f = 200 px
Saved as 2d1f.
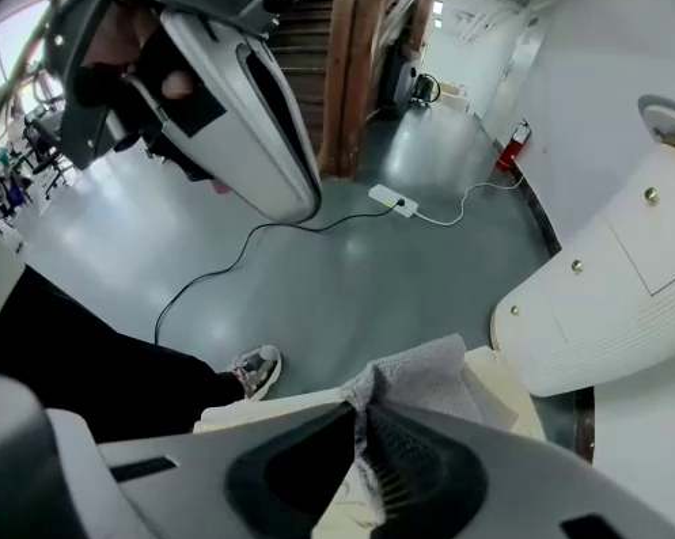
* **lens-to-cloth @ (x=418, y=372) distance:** 11 centimetres.
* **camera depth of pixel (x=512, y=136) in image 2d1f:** 126 centimetres.
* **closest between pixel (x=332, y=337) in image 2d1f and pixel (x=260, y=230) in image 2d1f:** Pixel (x=332, y=337) in image 2d1f.
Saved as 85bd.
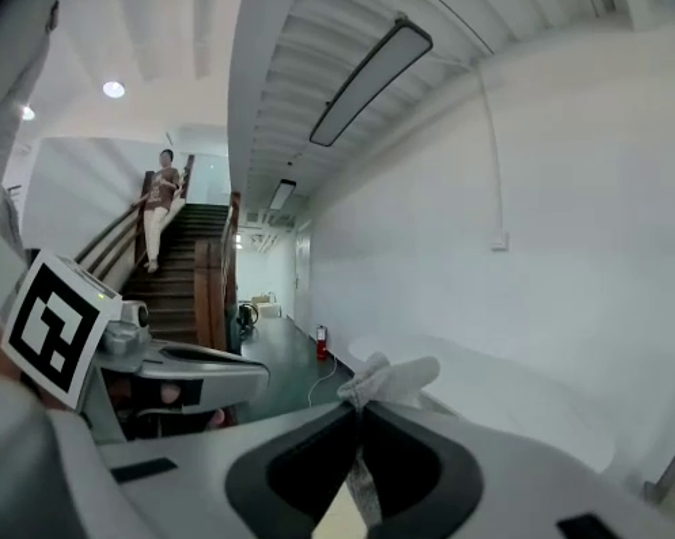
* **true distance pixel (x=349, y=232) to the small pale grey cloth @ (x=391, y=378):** 217 centimetres.
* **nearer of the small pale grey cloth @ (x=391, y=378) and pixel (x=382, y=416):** Pixel (x=382, y=416).
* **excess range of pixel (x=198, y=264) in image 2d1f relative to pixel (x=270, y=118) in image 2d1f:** 60 centimetres.
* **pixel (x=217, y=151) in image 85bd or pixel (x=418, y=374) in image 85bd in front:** Pixel (x=418, y=374) in image 85bd.
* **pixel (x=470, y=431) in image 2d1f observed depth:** 5 centimetres.
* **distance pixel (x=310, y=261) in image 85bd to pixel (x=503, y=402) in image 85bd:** 311 centimetres.
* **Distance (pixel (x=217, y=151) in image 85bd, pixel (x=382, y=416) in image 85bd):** 516 centimetres.
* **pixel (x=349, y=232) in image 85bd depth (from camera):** 223 centimetres.
